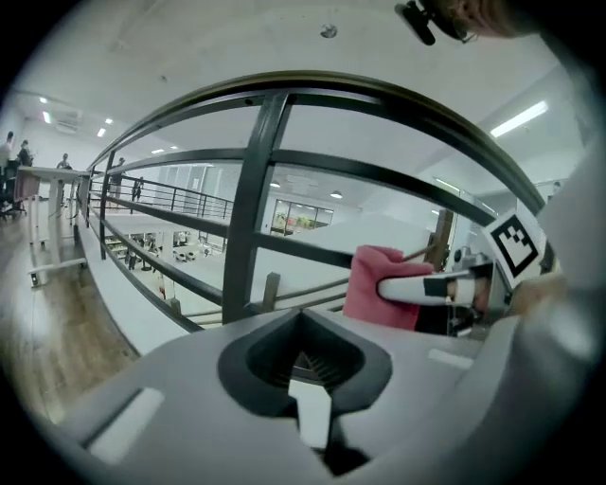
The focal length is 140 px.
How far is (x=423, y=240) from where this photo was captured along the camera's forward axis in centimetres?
142.2

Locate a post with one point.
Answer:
(247, 209)

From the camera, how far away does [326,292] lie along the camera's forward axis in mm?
1658

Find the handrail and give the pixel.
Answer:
[379, 99]

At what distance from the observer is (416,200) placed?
2.235m

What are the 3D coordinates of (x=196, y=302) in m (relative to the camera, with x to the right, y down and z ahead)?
(-1.824, 1.055, 2.087)

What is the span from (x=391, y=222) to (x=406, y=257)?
44.8 centimetres

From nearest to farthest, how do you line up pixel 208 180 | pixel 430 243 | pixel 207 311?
pixel 430 243 < pixel 207 311 < pixel 208 180

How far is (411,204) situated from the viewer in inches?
92.73

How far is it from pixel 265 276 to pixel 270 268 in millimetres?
126

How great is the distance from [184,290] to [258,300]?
1601 mm

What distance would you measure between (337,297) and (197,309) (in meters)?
2.373

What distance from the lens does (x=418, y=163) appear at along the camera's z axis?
1.750 metres

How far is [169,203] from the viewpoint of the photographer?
3406 mm

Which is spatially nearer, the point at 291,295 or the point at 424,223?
the point at 291,295

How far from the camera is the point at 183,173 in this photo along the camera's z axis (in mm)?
5088

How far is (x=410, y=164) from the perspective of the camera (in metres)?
2.022

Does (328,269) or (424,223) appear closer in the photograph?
(328,269)

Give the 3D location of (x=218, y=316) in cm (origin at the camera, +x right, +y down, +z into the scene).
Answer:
(-133.0, 120.2, 198.3)
